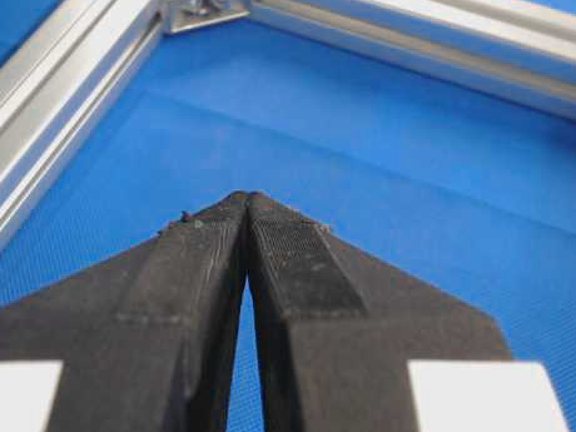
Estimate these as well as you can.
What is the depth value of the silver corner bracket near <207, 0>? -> ~33.2 cm
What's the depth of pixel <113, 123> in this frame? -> ~29.8 cm
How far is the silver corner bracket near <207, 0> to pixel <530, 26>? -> ~13.2 cm
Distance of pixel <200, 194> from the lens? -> ~28.2 cm
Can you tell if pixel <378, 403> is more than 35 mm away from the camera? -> yes
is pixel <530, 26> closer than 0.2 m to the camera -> no
